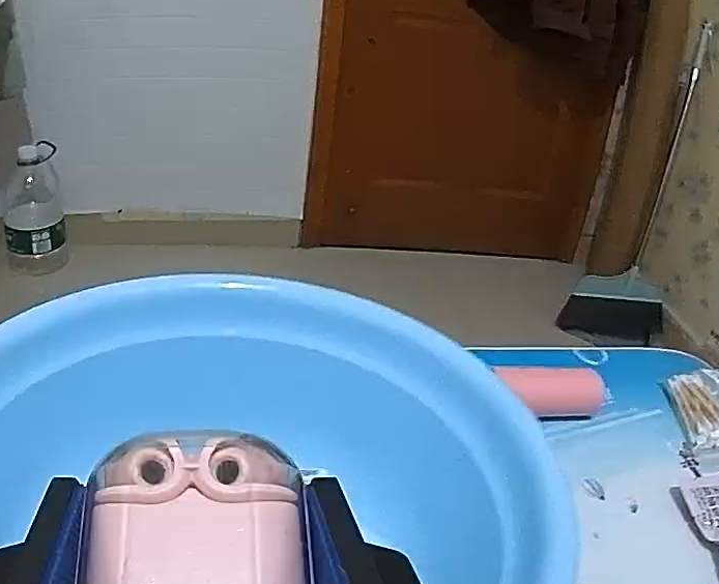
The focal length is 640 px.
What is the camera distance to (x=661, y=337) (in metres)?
1.642

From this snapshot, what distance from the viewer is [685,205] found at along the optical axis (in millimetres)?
1597

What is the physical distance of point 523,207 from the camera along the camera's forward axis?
186.7 centimetres

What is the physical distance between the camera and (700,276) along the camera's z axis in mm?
1541

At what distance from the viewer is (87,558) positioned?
92 mm

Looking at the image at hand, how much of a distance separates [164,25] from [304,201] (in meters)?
0.600

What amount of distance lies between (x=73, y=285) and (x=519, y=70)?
129.5cm

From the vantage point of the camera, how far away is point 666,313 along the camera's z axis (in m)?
1.644

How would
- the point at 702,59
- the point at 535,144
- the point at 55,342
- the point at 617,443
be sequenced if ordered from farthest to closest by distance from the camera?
the point at 535,144, the point at 702,59, the point at 617,443, the point at 55,342

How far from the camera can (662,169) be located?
160.4 centimetres

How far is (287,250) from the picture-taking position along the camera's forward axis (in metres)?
1.744

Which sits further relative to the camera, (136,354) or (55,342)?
(136,354)

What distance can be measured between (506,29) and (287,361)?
1482 millimetres

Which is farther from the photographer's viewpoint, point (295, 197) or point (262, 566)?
point (295, 197)

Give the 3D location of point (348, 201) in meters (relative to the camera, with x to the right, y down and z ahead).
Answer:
(-0.025, -0.245, 1.726)

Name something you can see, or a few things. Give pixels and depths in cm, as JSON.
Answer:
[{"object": "pink earbud case", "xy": [194, 562], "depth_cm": 9.1}, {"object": "blue basin", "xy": [456, 417], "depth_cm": 28.0}]

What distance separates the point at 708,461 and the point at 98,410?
0.412 metres

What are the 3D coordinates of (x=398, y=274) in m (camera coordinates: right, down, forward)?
(0.106, -0.046, 1.730)
